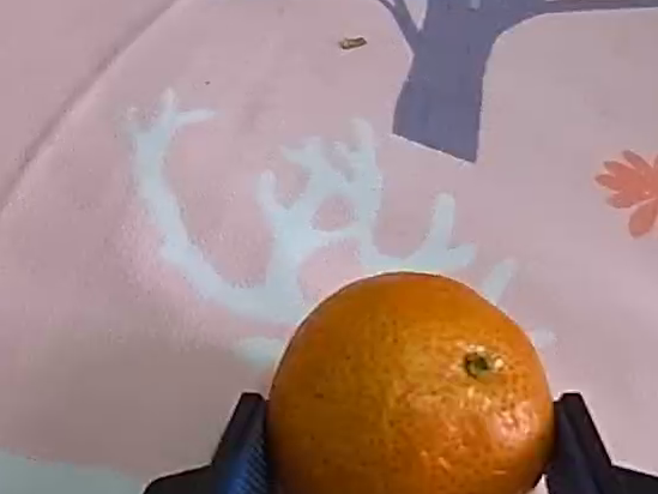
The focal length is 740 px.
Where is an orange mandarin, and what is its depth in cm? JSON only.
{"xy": [411, 411], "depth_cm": 9.9}
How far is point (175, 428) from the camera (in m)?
0.127
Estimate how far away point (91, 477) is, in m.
0.117
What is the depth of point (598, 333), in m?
0.161
